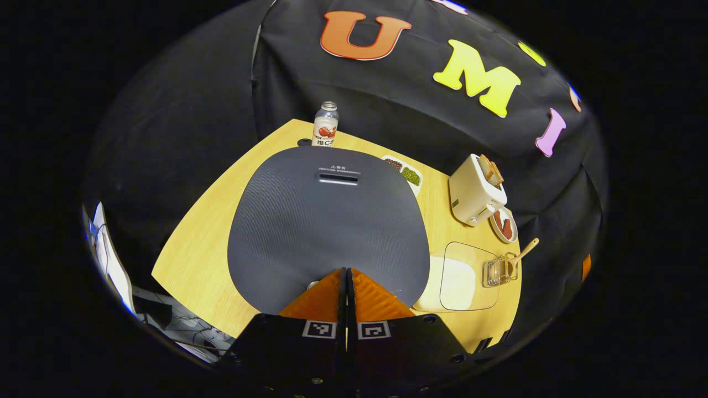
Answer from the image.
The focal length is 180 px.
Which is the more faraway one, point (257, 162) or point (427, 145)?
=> Point (427, 145)
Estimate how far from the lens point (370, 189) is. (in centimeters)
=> 18.5 centimeters
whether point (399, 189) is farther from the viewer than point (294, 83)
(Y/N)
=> N
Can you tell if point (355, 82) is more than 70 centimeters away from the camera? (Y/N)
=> N
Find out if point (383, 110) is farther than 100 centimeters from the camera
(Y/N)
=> N
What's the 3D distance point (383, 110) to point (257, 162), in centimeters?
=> 45.8 centimeters
